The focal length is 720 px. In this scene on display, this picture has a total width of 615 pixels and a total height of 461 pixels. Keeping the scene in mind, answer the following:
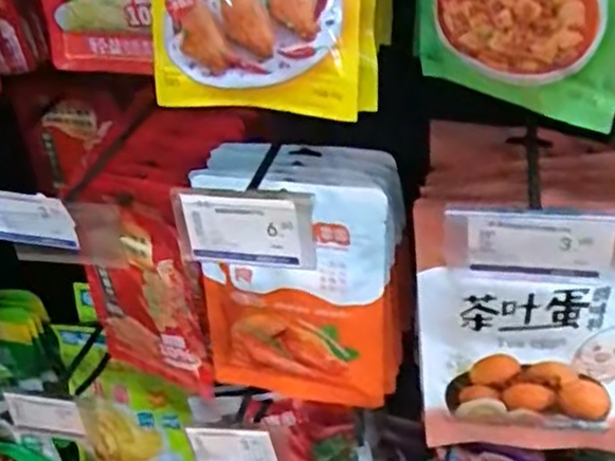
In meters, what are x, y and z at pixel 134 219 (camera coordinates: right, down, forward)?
(-0.113, -0.007, 0.471)

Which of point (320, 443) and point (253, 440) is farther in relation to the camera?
point (320, 443)

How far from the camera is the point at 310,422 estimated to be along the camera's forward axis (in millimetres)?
596

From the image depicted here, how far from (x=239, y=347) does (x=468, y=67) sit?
0.824ft

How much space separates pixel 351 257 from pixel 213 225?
10.2cm

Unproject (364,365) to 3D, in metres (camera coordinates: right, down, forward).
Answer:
(0.039, 0.091, 0.489)

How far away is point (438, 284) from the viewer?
42.9cm

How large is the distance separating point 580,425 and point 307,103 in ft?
0.874

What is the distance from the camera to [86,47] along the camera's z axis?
0.502m

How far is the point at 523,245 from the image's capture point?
34.9cm

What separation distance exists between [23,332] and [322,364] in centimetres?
37.7

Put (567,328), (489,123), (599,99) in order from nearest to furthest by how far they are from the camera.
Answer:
(599,99), (567,328), (489,123)

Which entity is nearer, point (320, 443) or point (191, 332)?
point (191, 332)

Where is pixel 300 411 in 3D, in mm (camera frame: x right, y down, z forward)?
(-6, 147, 584)

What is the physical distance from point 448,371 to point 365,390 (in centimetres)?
7.0

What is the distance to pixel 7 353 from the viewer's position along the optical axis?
73.4 cm

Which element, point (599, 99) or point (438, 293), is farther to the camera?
point (438, 293)

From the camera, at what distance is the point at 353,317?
467 millimetres

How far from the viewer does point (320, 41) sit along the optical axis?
36.3 cm

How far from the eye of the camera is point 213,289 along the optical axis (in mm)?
503

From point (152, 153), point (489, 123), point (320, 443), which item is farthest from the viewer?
point (320, 443)

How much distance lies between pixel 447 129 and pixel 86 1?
0.830ft

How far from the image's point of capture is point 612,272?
399mm
